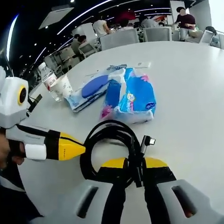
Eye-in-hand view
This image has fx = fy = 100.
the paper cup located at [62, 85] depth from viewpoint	30 centimetres
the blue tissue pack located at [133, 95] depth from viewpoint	18 centimetres
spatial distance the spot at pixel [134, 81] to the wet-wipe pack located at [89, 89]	16 centimetres
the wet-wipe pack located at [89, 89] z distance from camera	30 centimetres
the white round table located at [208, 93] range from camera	14 centimetres
